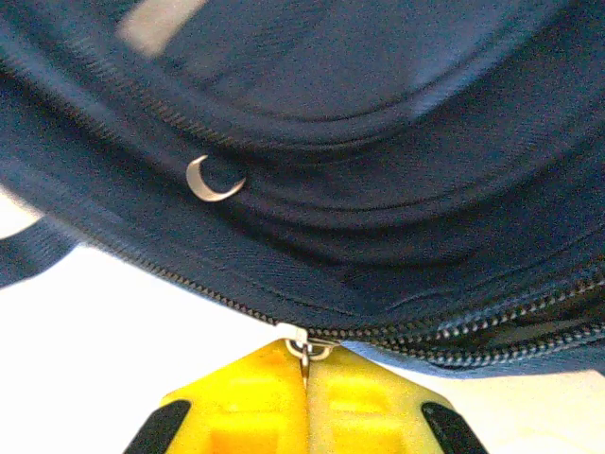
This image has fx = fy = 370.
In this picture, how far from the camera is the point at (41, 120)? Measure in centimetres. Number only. 13.8
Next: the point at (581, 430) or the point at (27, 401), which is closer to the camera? point at (581, 430)
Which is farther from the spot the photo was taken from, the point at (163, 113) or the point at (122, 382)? point at (122, 382)
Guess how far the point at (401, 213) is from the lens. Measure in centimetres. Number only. 12.3
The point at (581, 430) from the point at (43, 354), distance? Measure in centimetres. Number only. 23.1
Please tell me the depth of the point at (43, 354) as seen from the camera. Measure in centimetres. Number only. 18.1
